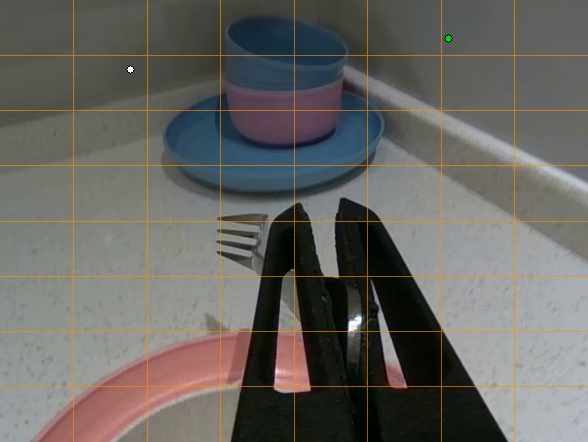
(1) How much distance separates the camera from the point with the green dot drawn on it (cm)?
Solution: 44.1
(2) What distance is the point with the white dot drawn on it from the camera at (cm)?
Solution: 52.6
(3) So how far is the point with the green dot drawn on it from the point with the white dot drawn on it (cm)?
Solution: 28.6
